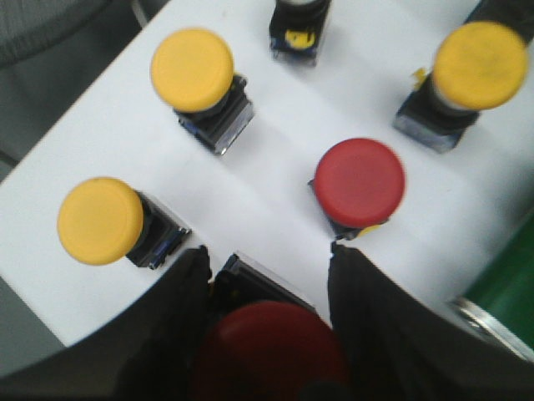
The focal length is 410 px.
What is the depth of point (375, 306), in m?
0.08
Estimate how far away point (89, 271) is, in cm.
25.1
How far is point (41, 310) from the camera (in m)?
0.25
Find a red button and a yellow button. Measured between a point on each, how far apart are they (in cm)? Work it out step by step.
Red button: at (359, 181), depth ≈ 17.2 cm
Yellow button: at (101, 213), depth ≈ 17.9 cm
Offset across the image ≈ 11.1 cm
Depth offset = 17.9 − 17.2 = 0.7 cm
Distance = √(offset across the image² + depth offset²) = √(11.1² + 0.7²) = 11.1 cm
